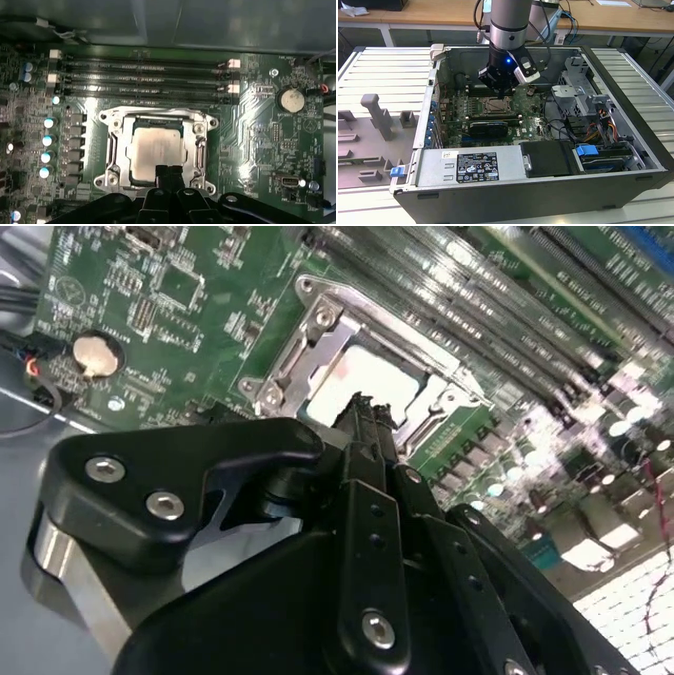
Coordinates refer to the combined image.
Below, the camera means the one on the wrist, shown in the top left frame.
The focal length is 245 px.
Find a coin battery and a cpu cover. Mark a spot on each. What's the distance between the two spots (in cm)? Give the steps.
Coin battery: at (291, 99), depth ~ 20.5 cm
Cpu cover: at (118, 145), depth ~ 20.4 cm
Offset in the image plane ~ 15.1 cm
Depth offset = 20.5 - 20.4 = 0.1 cm
Straight-line distance = sqrt(offset in the image plane**2 + depth offset**2) = sqrt(15.1**2 + 0.1**2) = 15.1 cm
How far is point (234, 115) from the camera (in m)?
0.21
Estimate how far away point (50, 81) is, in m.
0.20
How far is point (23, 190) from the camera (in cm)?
20.6
